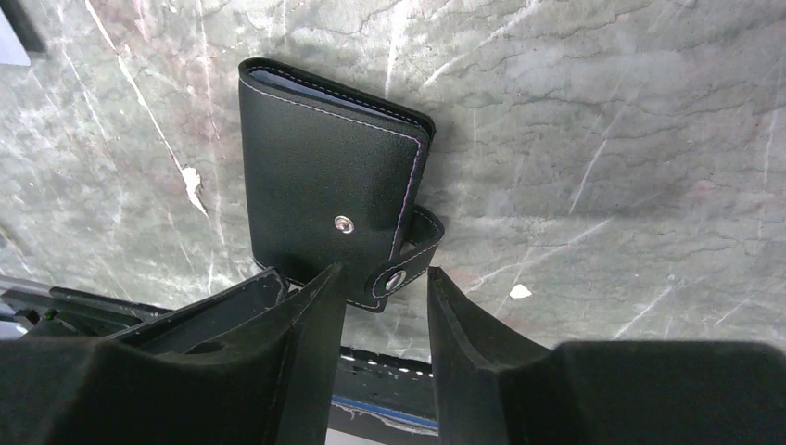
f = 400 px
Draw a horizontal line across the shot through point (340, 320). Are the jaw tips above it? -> Yes.
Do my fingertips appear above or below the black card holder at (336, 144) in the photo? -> The fingertips appear below the black card holder at (336, 144) in the photo.
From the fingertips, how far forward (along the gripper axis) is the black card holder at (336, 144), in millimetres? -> Measured along the approach axis, the fingertips are short of the black card holder at (336, 144) by 31 millimetres.
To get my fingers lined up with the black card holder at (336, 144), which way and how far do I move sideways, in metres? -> Relative to the jaws, the side-to-side position of the black card holder at (336, 144) is 0.017 metres to the left.
